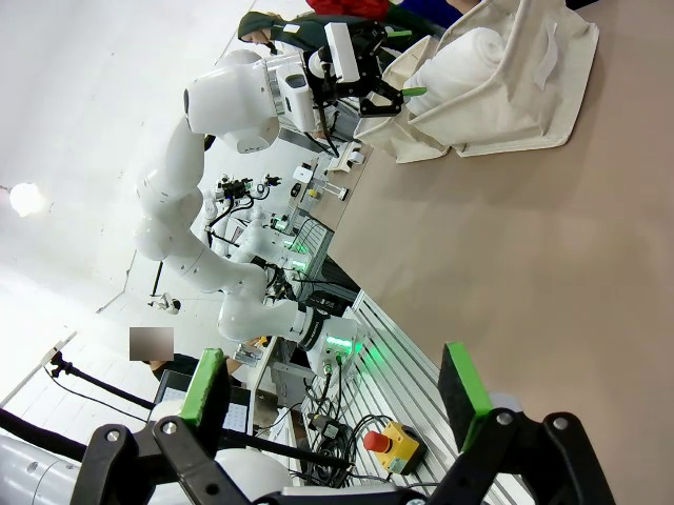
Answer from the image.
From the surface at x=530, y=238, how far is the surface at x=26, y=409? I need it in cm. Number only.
308.8

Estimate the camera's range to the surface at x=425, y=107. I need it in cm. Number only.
59.1

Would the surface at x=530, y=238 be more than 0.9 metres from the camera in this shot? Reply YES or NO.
NO

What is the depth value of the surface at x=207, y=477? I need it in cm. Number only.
7.2

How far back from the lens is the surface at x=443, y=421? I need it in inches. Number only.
24.4

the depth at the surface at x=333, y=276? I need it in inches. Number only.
85.0

